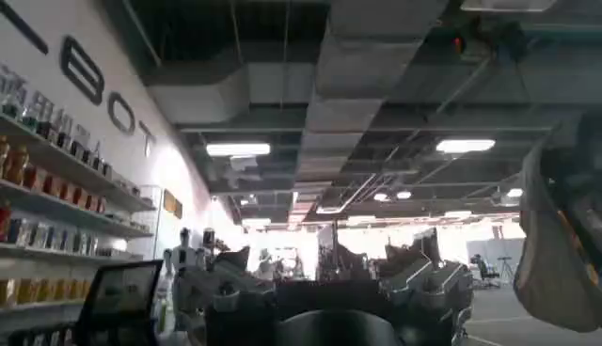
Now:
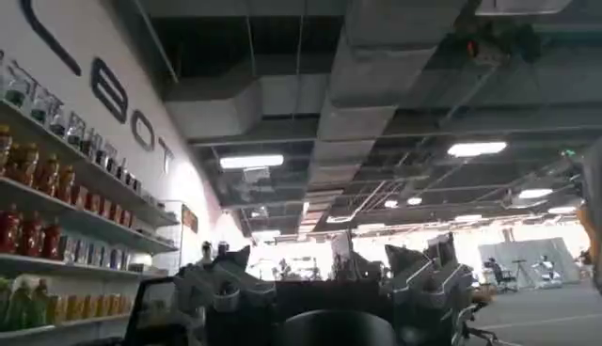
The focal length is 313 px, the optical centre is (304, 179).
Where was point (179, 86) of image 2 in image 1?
[162, 69]
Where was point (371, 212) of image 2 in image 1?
[361, 205]
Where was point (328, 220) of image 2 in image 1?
[318, 210]
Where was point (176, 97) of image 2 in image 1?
[159, 81]
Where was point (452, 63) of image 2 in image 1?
[442, 57]
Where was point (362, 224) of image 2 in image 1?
[352, 215]
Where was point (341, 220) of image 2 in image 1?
[331, 211]
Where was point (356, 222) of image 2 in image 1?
[347, 213]
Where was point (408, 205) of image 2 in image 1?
[398, 199]
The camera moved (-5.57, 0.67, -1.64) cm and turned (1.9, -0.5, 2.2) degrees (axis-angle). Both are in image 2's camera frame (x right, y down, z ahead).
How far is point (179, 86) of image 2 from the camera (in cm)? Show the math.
Same point in image 1: (162, 69)
Lens distortion: small
Corrected for the turn = (162, 69) rotated by (-1.9, 0.5, -2.2) degrees = (163, 86)
Shift in x = 163 − 179 = -16 px
Pixels from centre = 163 − 304 = -141 px
Depth = (focal length × move right − pixels from centre × move ahead) / shift = (313 × (-5.57) − (-141) × (-1.64)) / (-16) = (-1743.41 − 231.24) / (-16) = -1974.65 / (-16) = 123.4 cm
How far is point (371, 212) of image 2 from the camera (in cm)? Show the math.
Same point in image 1: (361, 205)
Lens distortion: small
Corrected for the turn = (361, 205) rotated by (-1.9, 0.5, -2.2) degrees = (365, 213)
Shift in x = 365 − 371 = -6 px, too small to triangulate
Estimated depth ≈ 198.6 cm
